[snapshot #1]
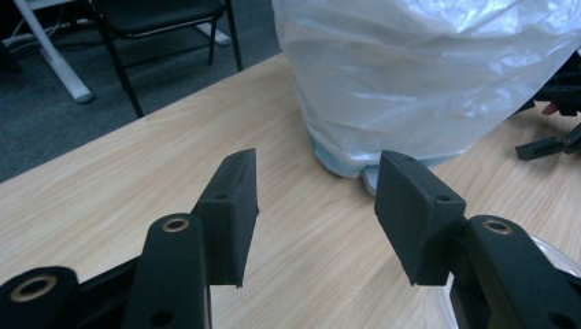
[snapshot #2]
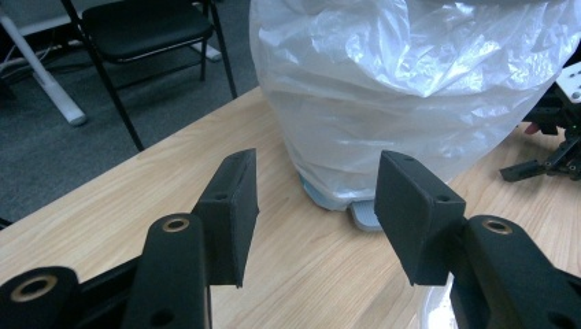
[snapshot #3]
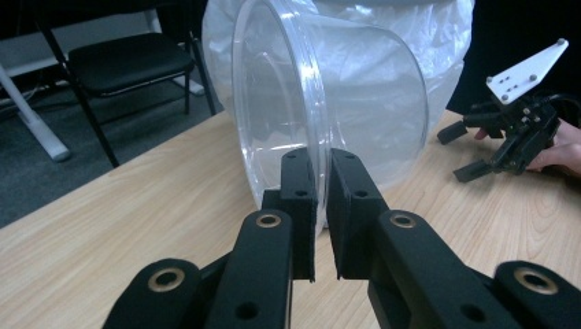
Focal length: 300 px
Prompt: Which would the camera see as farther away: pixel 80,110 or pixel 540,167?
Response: Pixel 80,110.

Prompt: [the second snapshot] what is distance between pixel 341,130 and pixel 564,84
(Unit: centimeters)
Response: Approx. 27.6 cm.

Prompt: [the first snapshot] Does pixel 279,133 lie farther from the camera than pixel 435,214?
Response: Yes.

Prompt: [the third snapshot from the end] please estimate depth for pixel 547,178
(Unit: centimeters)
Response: Approx. 35.9 cm.

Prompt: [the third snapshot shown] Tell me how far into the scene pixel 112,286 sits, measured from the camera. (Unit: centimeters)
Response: Approx. 29.5 cm.

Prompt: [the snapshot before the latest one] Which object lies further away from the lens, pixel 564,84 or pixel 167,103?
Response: Pixel 167,103.

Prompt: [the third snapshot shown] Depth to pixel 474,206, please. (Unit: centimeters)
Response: Approx. 37.9 cm.

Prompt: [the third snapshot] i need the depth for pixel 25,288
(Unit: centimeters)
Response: Approx. 29.1 cm.

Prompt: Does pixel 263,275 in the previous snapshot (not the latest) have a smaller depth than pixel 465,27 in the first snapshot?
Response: No.

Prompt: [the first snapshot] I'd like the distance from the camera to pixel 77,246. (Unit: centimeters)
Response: Approx. 27.5 cm.

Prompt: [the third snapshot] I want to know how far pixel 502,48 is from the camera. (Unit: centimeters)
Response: Approx. 112.4 cm.

